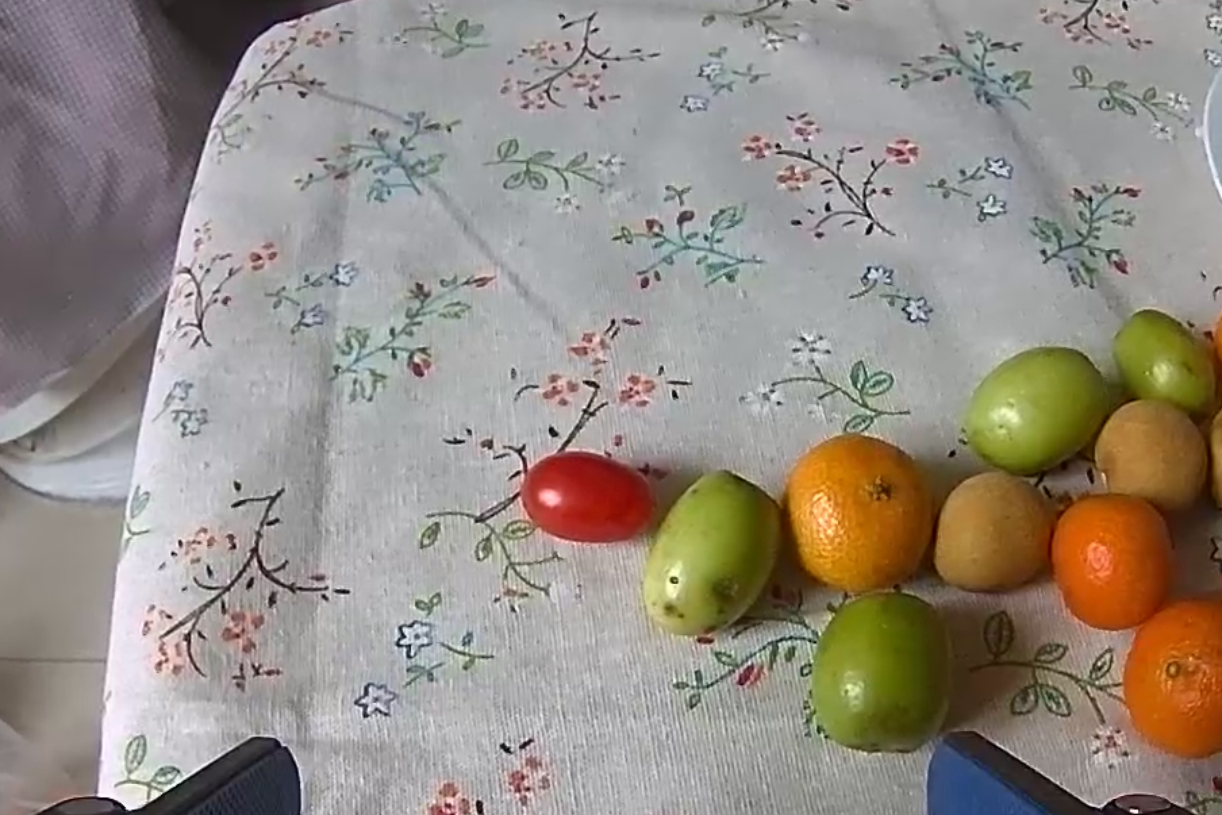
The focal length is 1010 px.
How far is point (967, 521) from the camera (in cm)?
20.6
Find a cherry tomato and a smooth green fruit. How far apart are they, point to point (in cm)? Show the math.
Cherry tomato: pixel (580, 494), depth ≈ 22.7 cm
Smooth green fruit: pixel (715, 549), depth ≈ 20.8 cm
Difference in the image plane ≈ 3.1 cm
Depth difference = 22.7 − 20.8 = 1.9 cm
Straight-line distance = √(difference in the image plane² + depth difference²) = √(3.1² + 1.9²) = 3.6 cm
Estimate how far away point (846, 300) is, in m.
0.266
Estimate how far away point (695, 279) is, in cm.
27.8
